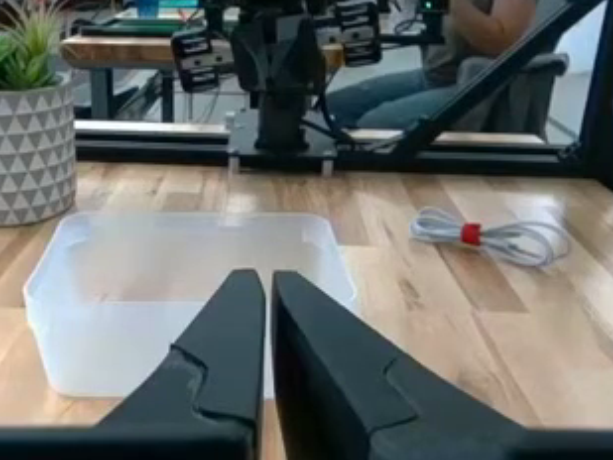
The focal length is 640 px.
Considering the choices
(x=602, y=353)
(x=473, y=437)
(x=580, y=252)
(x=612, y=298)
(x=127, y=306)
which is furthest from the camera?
(x=580, y=252)

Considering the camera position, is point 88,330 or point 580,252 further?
point 580,252

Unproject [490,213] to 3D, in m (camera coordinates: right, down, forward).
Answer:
(0.182, -0.018, 0.674)

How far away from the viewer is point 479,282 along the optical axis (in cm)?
53.6

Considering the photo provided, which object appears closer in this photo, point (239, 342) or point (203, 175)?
point (239, 342)

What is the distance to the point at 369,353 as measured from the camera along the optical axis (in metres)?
0.08

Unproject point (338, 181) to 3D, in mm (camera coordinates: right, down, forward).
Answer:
(33, -56, 738)

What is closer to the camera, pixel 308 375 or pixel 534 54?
pixel 308 375

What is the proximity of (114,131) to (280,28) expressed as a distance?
0.29 metres

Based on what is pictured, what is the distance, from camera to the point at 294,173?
75.1 centimetres

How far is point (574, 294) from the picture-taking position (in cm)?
52.7

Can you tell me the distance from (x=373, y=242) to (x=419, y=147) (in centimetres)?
22.5

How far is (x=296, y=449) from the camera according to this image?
87 millimetres

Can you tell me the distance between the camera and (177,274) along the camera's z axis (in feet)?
1.67

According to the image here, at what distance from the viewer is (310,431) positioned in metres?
0.08

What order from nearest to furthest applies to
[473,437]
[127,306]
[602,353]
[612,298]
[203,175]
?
[473,437], [127,306], [602,353], [612,298], [203,175]

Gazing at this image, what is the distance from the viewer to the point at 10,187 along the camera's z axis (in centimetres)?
55.2

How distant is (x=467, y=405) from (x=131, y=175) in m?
0.69

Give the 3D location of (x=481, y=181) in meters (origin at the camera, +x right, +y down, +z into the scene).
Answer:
(0.196, -0.057, 0.764)

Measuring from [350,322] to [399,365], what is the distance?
0.01 meters

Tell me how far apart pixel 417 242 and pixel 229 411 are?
54.5 cm

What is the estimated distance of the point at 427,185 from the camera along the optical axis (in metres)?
0.74

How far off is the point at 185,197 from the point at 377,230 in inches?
7.97
